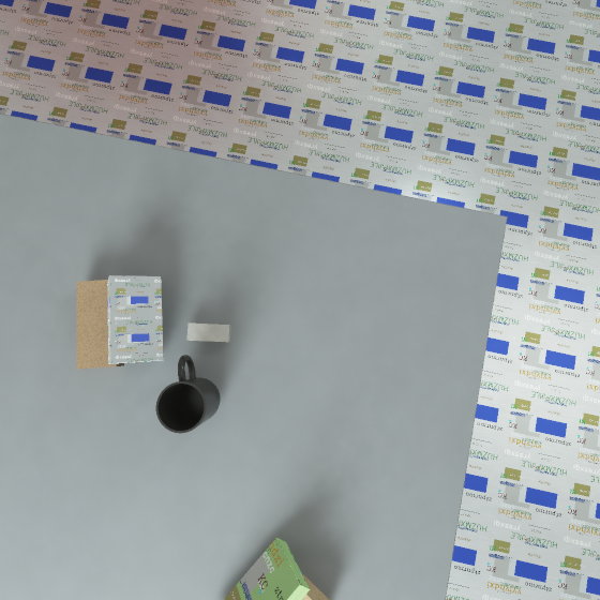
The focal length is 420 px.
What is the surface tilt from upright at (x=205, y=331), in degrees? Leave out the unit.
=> 90
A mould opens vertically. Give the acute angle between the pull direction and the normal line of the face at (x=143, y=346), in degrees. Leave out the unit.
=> 28
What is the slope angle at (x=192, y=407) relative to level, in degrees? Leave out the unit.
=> 0
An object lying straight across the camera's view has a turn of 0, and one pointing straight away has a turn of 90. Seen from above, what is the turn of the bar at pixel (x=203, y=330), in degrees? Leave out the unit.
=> 3
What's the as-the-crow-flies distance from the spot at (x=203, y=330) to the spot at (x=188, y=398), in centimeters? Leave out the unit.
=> 11
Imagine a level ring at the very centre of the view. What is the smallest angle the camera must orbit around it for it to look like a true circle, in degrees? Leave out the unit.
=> 7
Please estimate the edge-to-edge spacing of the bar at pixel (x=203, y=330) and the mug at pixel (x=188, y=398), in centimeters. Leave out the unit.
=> 3
